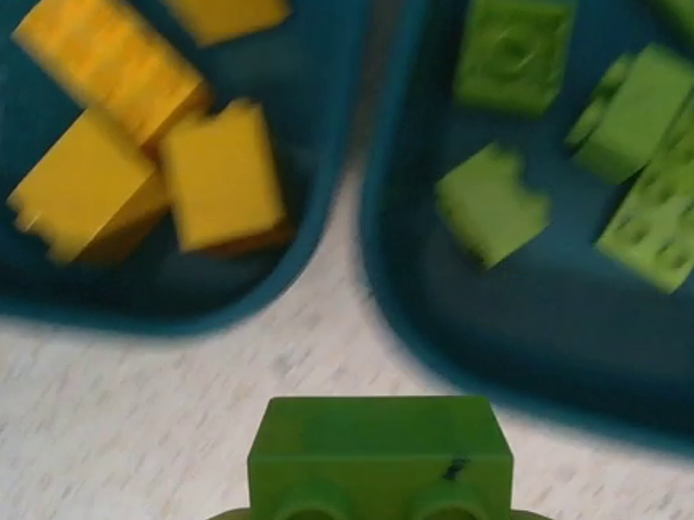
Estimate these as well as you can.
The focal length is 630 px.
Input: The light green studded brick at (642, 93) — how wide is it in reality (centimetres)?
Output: roughly 2.8 centimetres
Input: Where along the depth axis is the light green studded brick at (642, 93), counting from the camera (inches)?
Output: roughly 7.6 inches
